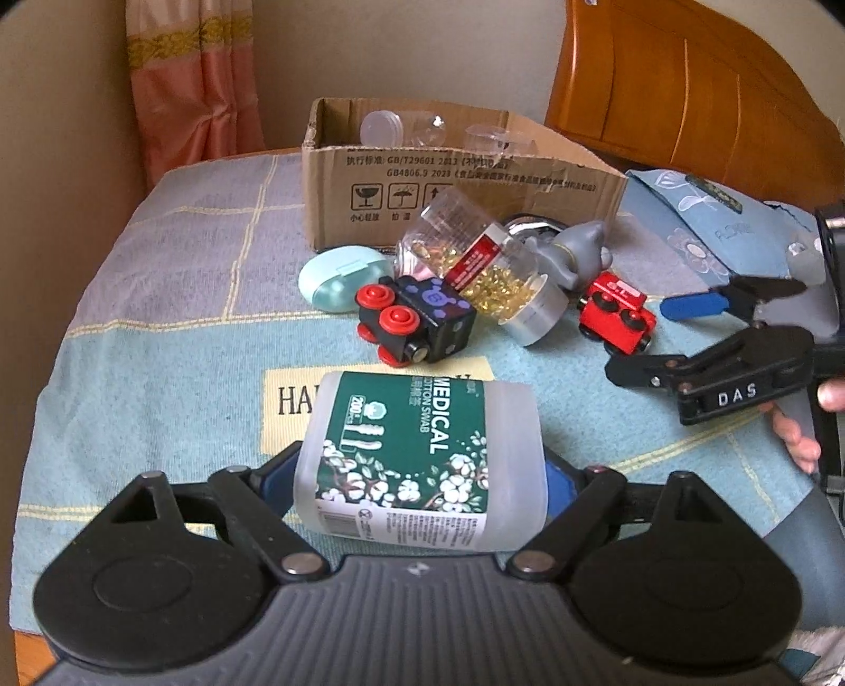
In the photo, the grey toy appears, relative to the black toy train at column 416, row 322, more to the right.
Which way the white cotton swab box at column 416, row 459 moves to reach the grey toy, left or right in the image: right.
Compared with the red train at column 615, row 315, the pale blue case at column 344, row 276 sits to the left in the photo.
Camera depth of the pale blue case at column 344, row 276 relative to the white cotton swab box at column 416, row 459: farther.
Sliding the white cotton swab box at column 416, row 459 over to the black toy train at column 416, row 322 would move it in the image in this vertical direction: up.
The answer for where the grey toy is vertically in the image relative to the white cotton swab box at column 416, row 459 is up.
